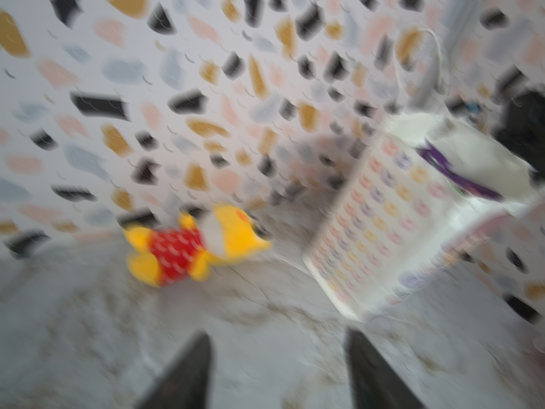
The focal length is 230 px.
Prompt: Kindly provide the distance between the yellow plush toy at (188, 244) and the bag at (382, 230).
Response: 270 mm

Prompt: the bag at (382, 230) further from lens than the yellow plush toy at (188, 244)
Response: no

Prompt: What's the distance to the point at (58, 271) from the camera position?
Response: 344 mm

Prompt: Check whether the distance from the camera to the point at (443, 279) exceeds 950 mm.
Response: no

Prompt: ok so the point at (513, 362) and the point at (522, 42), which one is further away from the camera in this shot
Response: the point at (522, 42)

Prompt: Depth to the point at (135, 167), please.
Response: 376 mm

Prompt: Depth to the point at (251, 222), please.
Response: 394 mm

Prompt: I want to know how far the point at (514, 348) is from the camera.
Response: 375 mm

